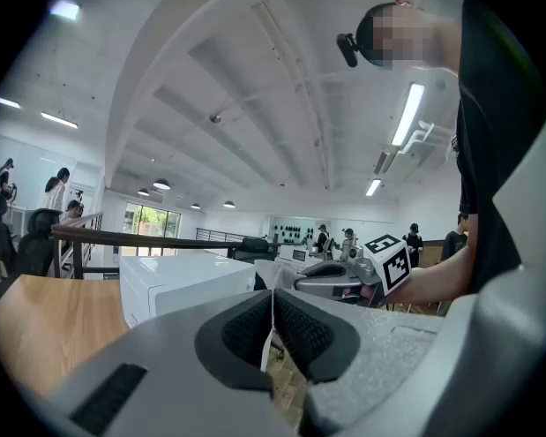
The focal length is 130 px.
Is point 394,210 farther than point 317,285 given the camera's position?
Yes

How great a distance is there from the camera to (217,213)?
5909mm

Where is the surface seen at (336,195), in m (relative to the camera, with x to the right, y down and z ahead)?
(2.576, -0.943, 5.069)

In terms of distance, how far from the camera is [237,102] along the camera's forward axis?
5.787ft

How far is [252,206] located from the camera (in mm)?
5662

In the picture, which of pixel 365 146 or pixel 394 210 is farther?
pixel 394 210

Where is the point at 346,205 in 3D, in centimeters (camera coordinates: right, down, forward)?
(290.7, -53.8, 488.8)

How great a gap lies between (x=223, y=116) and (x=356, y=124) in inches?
107.68

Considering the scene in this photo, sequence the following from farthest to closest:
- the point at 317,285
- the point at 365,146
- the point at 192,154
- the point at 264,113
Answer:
the point at 192,154, the point at 365,146, the point at 264,113, the point at 317,285

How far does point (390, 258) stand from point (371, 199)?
5.96 meters

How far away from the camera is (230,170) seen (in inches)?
186.97

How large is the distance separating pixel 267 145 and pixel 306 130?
44.69 inches

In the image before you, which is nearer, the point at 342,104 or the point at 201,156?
the point at 342,104

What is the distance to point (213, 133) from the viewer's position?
9.406ft

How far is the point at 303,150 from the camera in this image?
3367 mm

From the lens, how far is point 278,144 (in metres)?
3.28

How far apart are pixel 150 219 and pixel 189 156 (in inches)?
147.35

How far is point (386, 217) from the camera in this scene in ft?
14.19

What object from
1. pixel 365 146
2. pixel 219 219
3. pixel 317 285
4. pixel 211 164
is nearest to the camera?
pixel 317 285

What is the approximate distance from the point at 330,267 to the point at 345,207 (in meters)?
5.42

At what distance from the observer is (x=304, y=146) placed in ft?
10.47

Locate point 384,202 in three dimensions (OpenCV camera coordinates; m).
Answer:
(4.518, -0.673, 4.474)

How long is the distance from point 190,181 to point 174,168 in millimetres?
994
